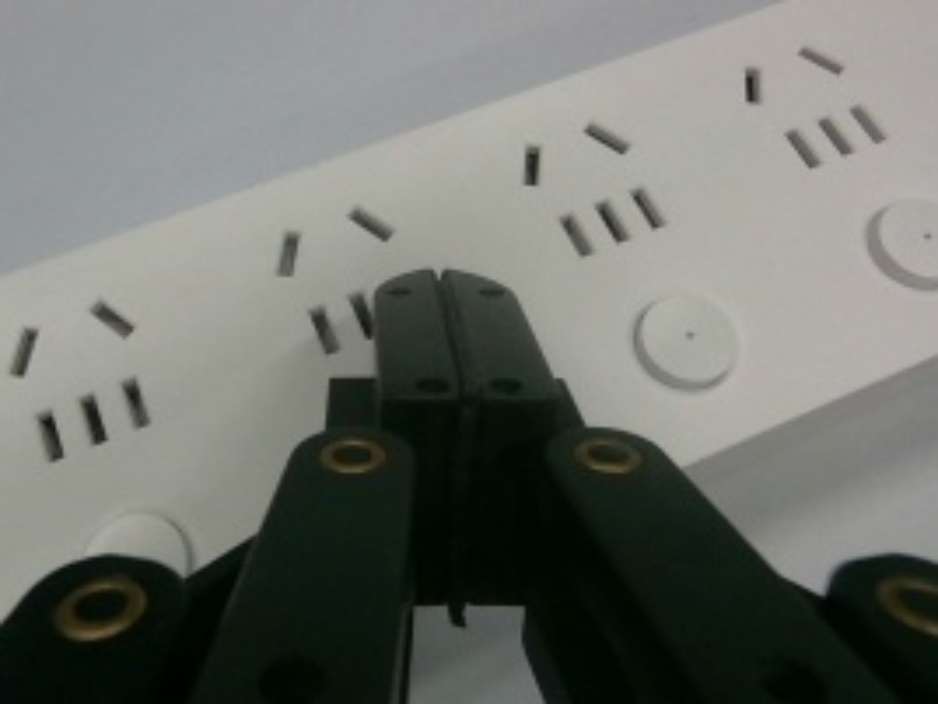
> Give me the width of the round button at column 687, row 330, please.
About 1.5 cm, judging by the image.
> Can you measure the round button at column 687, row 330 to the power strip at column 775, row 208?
Around 2.8 cm.
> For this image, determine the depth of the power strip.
About 12.2 cm from the camera.
